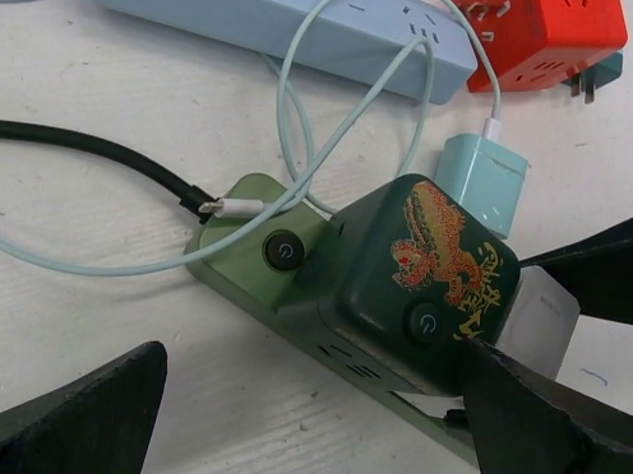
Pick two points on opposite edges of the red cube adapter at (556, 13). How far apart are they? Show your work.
Physical size ≈ 7.1 cm
Edge pixels: (477, 31), (619, 0)
Size in pixels = √((619 − 477)² + (31 − 0)²) = 145 px
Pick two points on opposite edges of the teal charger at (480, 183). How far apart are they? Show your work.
Physical size ≈ 4.2 cm
Edge pixels: (438, 169), (518, 196)
Size in pixels = √((518 − 438)² + (196 − 169)²) = 84 px
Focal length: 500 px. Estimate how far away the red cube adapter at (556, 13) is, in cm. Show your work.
Depth = focal length × physical size ÷ size in pixels = 500 × 7.1 ÷ 145 = 24.5 cm
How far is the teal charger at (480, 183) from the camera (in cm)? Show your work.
Depth = focal length × physical size ÷ size in pixels = 500 × 4.2 ÷ 84 = 25.0 cm
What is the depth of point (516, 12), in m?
0.240
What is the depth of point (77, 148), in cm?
19.4
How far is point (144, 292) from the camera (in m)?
0.202
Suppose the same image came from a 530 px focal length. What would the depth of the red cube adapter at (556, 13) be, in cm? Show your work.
Depth = focal length × physical size ÷ size in pixels = 530 × 7.1 ÷ 145 = 26.0 cm
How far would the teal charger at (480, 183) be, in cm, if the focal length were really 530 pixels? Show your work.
Depth = focal length × physical size ÷ size in pixels = 530 × 4.2 ÷ 84 = 26.5 cm
